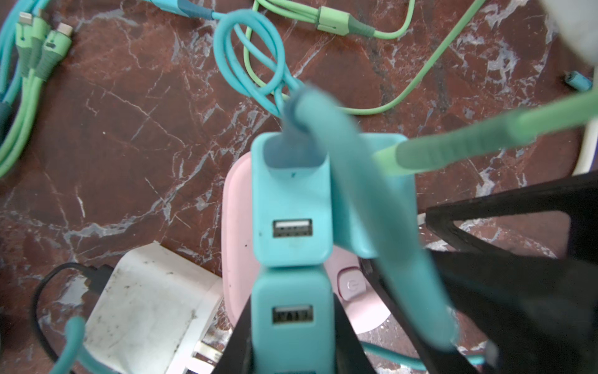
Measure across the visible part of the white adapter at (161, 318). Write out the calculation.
Actual span: about 5.7 cm
Opposite edges: (103, 289), (201, 339)
Span in the image = sqrt((201 - 103)^2 + (339 - 289)^2) = 110 px
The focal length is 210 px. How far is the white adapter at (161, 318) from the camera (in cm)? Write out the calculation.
Distance = focal length * actual span / span in the image = 210 * 5.7 / 110 = 10.9 cm
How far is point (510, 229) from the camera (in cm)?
15.4
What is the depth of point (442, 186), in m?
0.15
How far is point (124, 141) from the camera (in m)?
0.14
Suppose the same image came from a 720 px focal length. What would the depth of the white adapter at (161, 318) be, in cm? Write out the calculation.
Distance = focal length * actual span / span in the image = 720 * 5.7 / 110 = 37.3 cm
